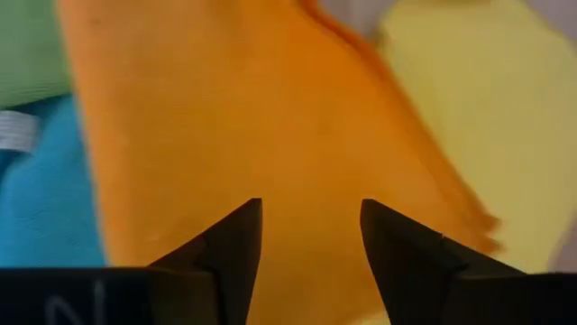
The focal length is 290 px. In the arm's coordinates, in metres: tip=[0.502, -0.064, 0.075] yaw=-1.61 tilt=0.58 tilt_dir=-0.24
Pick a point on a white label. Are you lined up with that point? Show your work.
White label: pixel (19, 123)
Where the gripper would land: (298, 220)
Error right in the image ~ -0.147 m
Error up in the image ~ 0.050 m
Image right, in the arm's axes = (cos(yaw), sin(yaw)) = (cos(-1.61), sin(-1.61)) = (-0.039, -0.999)
Image up, in the arm's axes = (-sin(yaw), cos(yaw)) = (0.999, -0.039)
Move = error right * image right + error up * image up = -0.147 * (-0.039, -0.999) + 0.050 * (0.999, -0.039) = (0.056, 0.145) m
Target = tip + move = (0.502, -0.064) + (0.056, 0.145) = (0.558, 0.081) m
Distance to move = sqrt(0.056**2 + 0.145**2) = 0.155 m
Lined up (within 0.02 m)? 0.155 >= 0.02, so no
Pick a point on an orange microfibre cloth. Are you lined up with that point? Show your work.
Orange microfibre cloth: pixel (245, 105)
Where the gripper would land: (298, 220)
Error right in the image ~ -0.030 m
Error up in the image ~ 0.066 m
Image right, in the arm's axes = (cos(yaw), sin(yaw)) = (cos(-1.61), sin(-1.61)) = (-0.039, -0.999)
Image up, in the arm's axes = (-sin(yaw), cos(yaw)) = (0.999, -0.039)
Move = error right * image right + error up * image up = -0.030 * (-0.039, -0.999) + 0.066 * (0.999, -0.039) = (0.067, 0.027) m
Target = tip + move = (0.502, -0.064) + (0.067, 0.027) = (0.569, -0.037) m
Distance to move = sqrt(0.067**2 + 0.027**2) = 0.072 m
Lined up (within 0.02 m)? 0.072 >= 0.02, so no
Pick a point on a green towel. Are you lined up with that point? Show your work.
Green towel: pixel (32, 63)
Where the gripper would land: (298, 220)
Error right in the image ~ -0.143 m
Error up in the image ~ 0.082 m
Image right, in the arm's axes = (cos(yaw), sin(yaw)) = (cos(-1.61), sin(-1.61)) = (-0.039, -0.999)
Image up, in the arm's axes = (-sin(yaw), cos(yaw)) = (0.999, -0.039)
Move = error right * image right + error up * image up = -0.143 * (-0.039, -0.999) + 0.082 * (0.999, -0.039) = (0.087, 0.140) m
Target = tip + move = (0.502, -0.064) + (0.087, 0.140) = (0.589, 0.076) m
Distance to move = sqrt(0.087**2 + 0.140**2) = 0.165 m
Lined up (within 0.02 m)? 0.165 >= 0.02, so no
